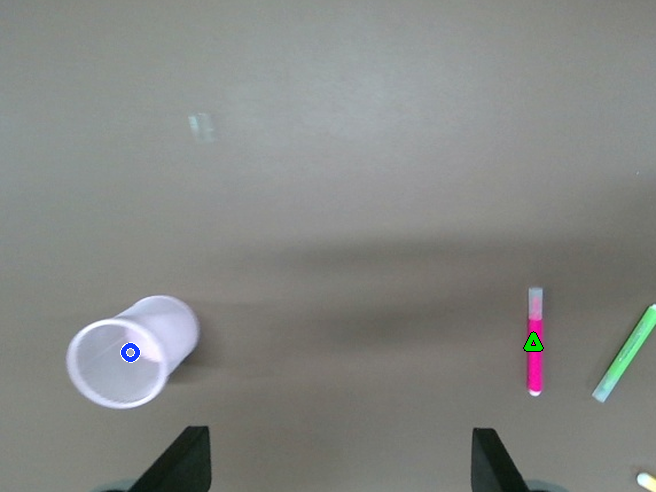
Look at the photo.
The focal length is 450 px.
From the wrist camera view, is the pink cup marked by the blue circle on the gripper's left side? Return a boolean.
True
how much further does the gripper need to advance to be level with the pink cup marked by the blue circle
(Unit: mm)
330
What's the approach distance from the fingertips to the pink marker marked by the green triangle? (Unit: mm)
349
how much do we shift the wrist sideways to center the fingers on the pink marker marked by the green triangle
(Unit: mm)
200 right
